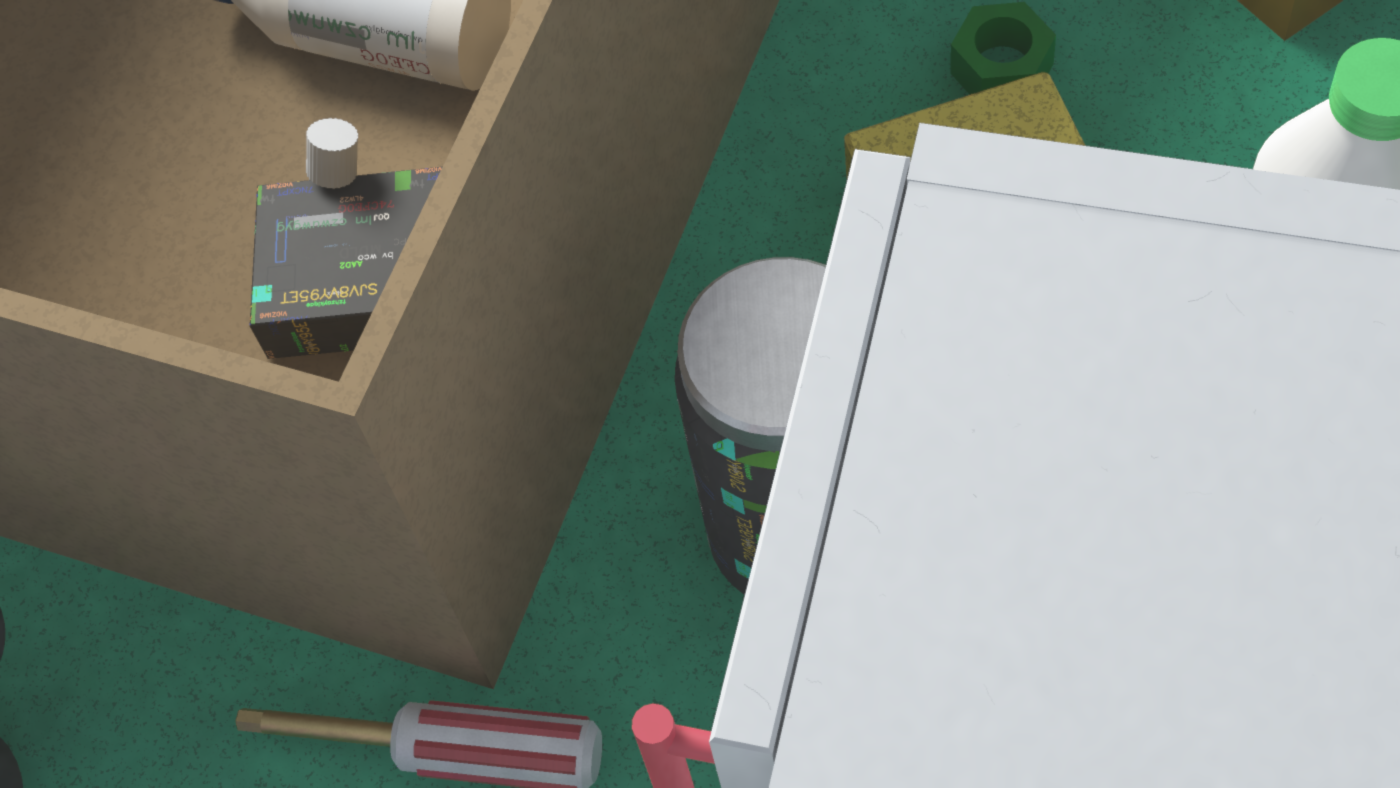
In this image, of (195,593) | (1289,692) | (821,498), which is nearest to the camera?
(1289,692)

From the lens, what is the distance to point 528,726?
0.747m

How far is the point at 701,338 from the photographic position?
67.9cm

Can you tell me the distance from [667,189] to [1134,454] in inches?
15.45

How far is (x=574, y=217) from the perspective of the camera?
733 millimetres

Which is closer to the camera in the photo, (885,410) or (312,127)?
(885,410)

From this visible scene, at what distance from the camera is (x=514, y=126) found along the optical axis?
2.146ft

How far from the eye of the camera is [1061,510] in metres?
0.467

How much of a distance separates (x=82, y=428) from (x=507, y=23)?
0.318m

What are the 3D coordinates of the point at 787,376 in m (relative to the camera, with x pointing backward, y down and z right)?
(-0.669, -0.006, 0.028)

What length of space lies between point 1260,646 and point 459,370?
0.979 ft

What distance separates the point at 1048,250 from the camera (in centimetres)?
49.9

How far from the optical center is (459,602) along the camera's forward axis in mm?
721

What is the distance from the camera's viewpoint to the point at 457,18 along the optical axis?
0.872 meters

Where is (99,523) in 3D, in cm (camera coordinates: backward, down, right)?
(-77.2, 4.8, -22.3)

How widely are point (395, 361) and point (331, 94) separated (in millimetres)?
344

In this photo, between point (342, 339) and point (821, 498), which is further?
point (342, 339)

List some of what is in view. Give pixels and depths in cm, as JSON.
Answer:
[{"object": "nut", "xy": [1000, 32], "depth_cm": 89.6}, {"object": "box", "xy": [328, 257], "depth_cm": 84.7}]
